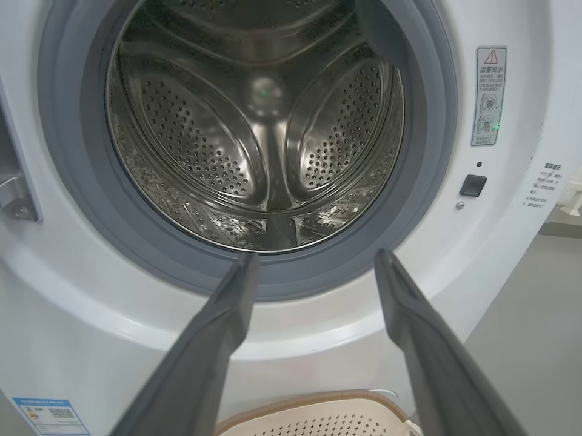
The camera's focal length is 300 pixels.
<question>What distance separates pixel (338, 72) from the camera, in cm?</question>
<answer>Approximately 52.1 cm.</answer>
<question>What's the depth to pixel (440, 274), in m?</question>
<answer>Approximately 0.322 m.</answer>
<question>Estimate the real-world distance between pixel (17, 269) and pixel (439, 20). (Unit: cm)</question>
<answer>Approximately 40.1 cm.</answer>
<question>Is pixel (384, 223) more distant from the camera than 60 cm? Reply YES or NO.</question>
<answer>NO.</answer>
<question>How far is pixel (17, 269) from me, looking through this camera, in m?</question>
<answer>Approximately 0.273 m.</answer>
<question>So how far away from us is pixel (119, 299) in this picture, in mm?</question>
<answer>Approximately 325 mm.</answer>
